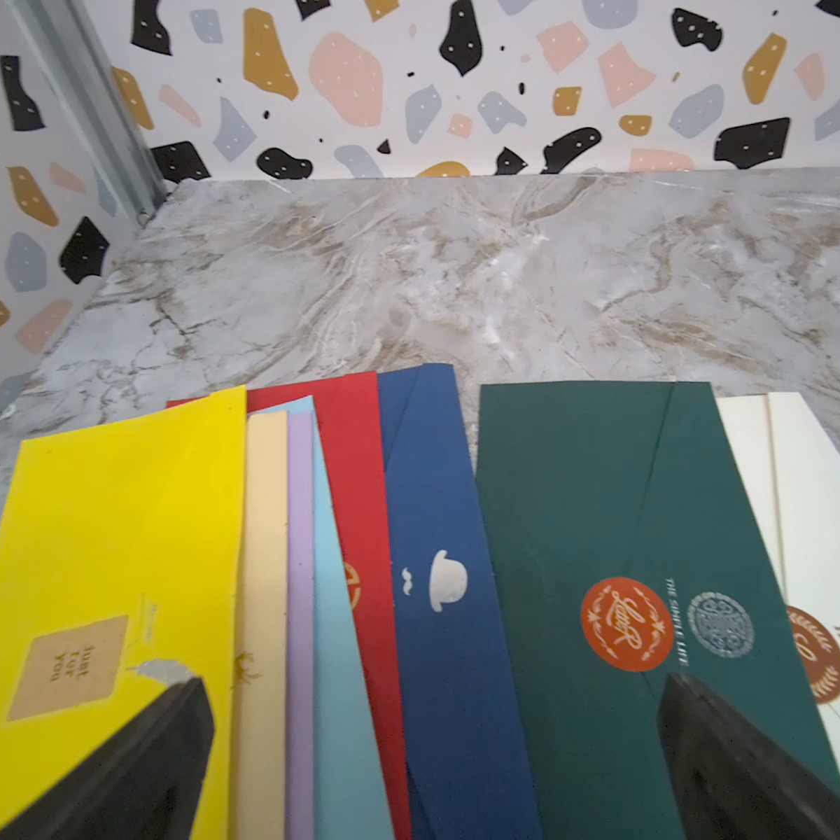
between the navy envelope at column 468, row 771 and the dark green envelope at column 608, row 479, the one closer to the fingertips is the navy envelope.
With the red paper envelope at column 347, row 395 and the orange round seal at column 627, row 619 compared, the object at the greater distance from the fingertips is the red paper envelope.
